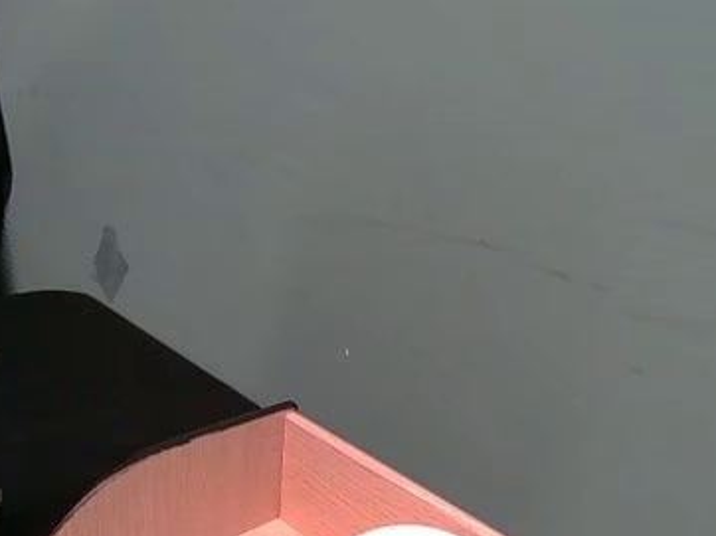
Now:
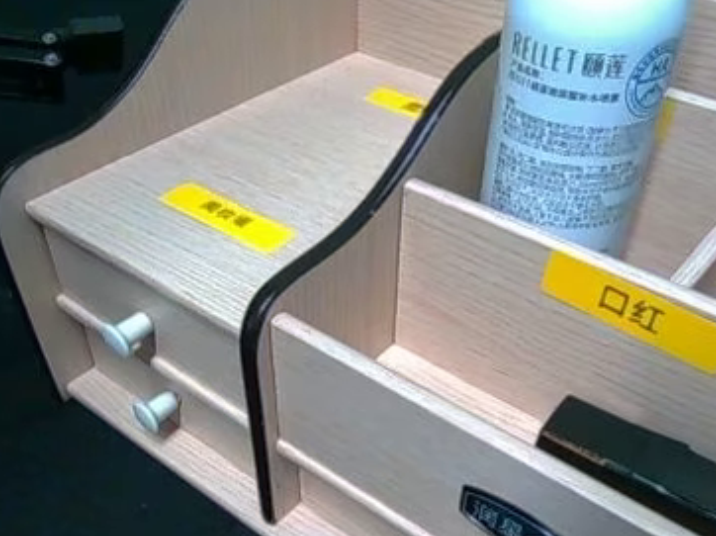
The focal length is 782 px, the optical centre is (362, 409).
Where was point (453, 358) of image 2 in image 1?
out of view
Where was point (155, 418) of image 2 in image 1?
out of view
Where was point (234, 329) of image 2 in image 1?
out of view
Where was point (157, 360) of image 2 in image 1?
out of view
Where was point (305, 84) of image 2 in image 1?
out of view
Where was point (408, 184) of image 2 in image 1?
out of view
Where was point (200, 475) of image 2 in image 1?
out of view
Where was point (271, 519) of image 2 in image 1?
out of view
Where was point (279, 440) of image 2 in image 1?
out of view
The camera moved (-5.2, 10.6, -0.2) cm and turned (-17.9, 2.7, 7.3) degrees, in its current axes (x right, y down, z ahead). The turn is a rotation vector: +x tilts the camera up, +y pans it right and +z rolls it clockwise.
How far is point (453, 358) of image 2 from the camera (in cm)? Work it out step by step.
In image 1: out of view, so can't triangulate
Depth by eye ≈ 25.1 cm
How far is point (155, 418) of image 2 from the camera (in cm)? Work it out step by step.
In image 1: out of view, so can't triangulate
Depth by eye ≈ 27.2 cm
